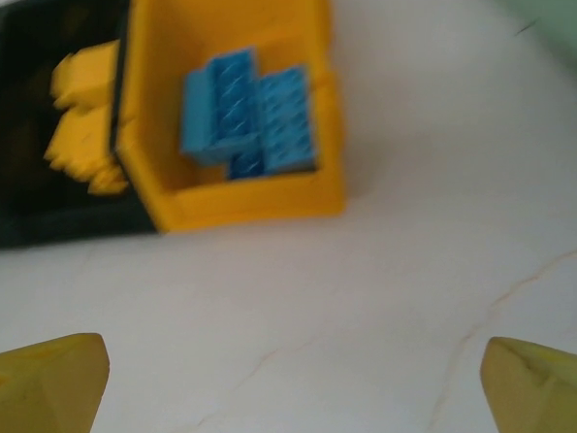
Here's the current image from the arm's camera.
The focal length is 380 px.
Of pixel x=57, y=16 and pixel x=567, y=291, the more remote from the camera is pixel x=57, y=16.
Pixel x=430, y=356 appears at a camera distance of 218 mm.
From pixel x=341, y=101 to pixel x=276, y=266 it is 128 mm.
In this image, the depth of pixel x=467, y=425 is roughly 204 mm.
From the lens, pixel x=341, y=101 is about 277 mm away.
